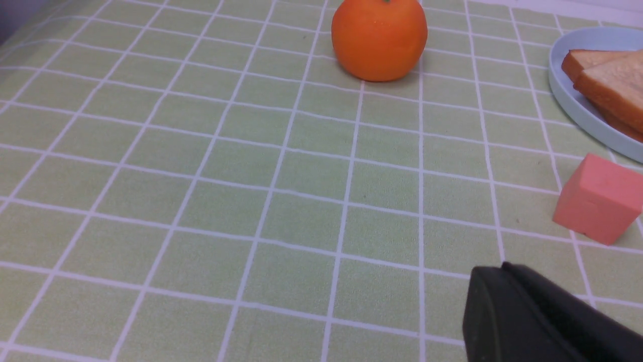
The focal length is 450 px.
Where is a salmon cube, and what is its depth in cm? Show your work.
Pixel: (598, 198)
Opposite edges: (586, 235), (618, 164)
Apparent size = √((618 - 586)² + (235 - 164)²) = 78 px
True size ≈ 4.8 cm
Distance = focal length × true size / apparent size = 450 × 4.8 / 78 = 27.7 cm
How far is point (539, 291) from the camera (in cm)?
10.1
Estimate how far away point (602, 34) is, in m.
0.43
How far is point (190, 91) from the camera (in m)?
0.34
